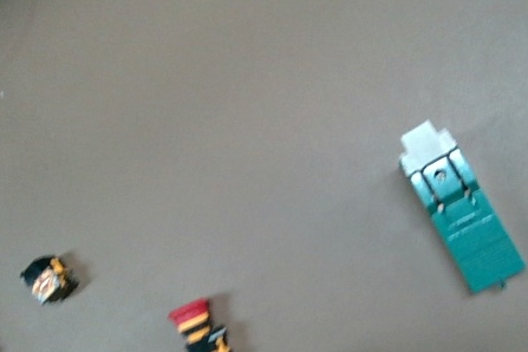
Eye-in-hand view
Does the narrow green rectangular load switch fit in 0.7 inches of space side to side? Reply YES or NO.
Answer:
NO.
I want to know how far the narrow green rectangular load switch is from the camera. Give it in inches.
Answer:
13.2 inches.
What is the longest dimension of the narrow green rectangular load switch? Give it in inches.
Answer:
5.3 inches.
